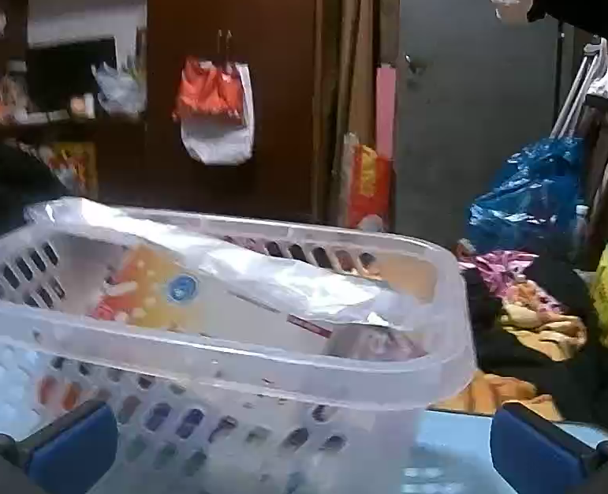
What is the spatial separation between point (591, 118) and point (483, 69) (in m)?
0.971

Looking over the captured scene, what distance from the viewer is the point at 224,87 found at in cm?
237.8

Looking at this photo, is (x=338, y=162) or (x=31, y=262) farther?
(x=338, y=162)

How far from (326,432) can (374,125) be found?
100.54 inches

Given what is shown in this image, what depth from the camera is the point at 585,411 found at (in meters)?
0.829

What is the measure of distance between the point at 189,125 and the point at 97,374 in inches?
91.11

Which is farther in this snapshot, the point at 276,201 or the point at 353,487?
the point at 276,201

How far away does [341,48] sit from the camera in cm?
255.5

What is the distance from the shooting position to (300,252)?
0.398 metres

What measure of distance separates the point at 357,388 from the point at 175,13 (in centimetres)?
249.1

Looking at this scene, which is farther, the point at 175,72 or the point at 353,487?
the point at 175,72

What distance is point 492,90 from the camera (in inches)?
98.42

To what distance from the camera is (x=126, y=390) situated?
25.6 cm

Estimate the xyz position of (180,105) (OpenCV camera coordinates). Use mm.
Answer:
(-526, -605, 2431)

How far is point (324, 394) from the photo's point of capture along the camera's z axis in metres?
0.219

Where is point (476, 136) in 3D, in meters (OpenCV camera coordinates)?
(0.781, -0.502, 2.569)

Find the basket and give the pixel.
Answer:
[391, 355]

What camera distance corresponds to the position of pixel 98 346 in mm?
236
